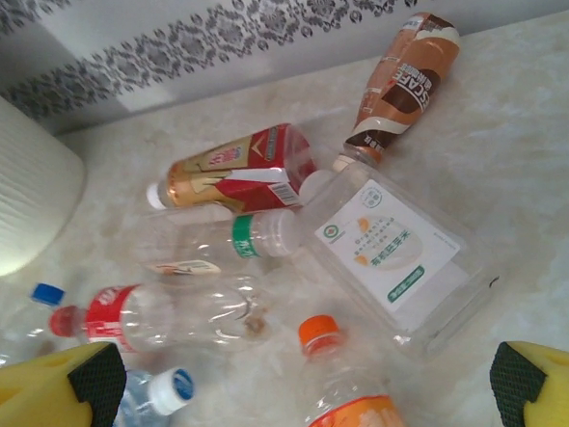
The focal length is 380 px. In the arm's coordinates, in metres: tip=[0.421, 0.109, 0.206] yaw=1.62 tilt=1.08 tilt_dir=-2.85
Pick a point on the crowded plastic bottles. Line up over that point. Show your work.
Crowded plastic bottles: pixel (240, 175)
Going straight down, the gripper lands at: (435, 422)
Error right in the image ~ -0.123 m
Error up in the image ~ 0.195 m
Image right, in the arm's axes = (cos(yaw), sin(yaw)) = (cos(1.62), sin(1.62)) = (-0.049, 0.999)
Image up, in the arm's axes = (-sin(yaw), cos(yaw)) = (-0.999, -0.049)
Move = error right * image right + error up * image up = -0.123 * (-0.049, 0.999) + 0.195 * (-0.999, -0.049) = (-0.189, -0.132) m
New position = tip + move = (0.421, 0.109) + (-0.189, -0.132) = (0.232, -0.023) m
Length of the move = sqrt((-0.189)**2 + (-0.132)**2) = 0.231 m
Already lined up (within 0.02 m)? 0.231 >= 0.02, so no
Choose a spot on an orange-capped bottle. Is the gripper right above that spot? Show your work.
Orange-capped bottle: pixel (355, 417)
Going straight down, the gripper lands at: (435, 422)
Error right in the image ~ -0.037 m
Error up in the image ~ 0.000 m
Image right, in the arm's axes = (cos(yaw), sin(yaw)) = (cos(1.62), sin(1.62)) = (-0.049, 0.999)
Image up, in the arm's axes = (-sin(yaw), cos(yaw)) = (-0.999, -0.049)
Move = error right * image right + error up * image up = -0.037 * (-0.049, 0.999) + 0.000 * (-0.999, -0.049) = (0.002, -0.037) m
New position = tip + move = (0.421, 0.109) + (0.002, -0.037) = (0.423, 0.072) m
Length of the move = sqrt(0.002**2 + (-0.037)**2) = 0.037 m
Lined up (within 0.02 m)? 0.037 >= 0.02, so no
